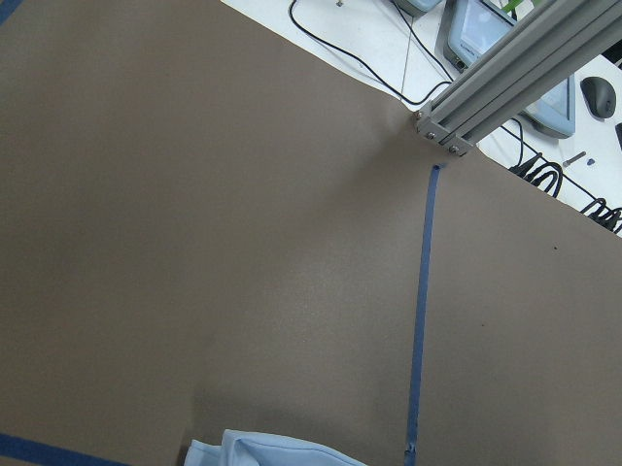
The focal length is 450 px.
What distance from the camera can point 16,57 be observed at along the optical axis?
32.2 centimetres

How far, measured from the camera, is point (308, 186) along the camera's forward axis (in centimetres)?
40.0

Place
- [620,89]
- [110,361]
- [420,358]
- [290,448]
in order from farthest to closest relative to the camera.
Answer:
1. [620,89]
2. [420,358]
3. [290,448]
4. [110,361]

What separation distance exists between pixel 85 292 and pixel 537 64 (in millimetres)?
404

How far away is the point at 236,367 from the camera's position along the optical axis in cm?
31.1

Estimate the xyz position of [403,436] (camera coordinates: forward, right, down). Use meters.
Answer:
(0.350, 0.071, 0.156)

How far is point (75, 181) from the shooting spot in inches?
12.17

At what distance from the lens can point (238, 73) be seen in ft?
1.354

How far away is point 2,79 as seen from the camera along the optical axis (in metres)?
0.312

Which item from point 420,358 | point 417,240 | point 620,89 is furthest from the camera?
point 620,89

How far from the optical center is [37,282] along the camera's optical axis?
0.275 meters

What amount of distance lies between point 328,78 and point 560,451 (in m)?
0.424

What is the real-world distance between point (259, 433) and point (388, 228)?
0.215 metres

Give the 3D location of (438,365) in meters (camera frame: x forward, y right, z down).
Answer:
(0.391, 0.110, 0.113)

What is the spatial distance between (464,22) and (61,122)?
2.371ft

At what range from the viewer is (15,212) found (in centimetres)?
28.4

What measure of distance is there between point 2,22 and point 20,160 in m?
0.115

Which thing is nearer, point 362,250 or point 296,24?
point 362,250

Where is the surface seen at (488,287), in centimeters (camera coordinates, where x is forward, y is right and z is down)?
(45.8, 17.9, 5.3)

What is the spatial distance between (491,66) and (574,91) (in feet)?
2.356

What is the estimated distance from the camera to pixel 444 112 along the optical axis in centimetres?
46.5

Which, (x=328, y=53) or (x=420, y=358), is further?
(x=328, y=53)

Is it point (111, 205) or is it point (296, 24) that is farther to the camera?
point (296, 24)
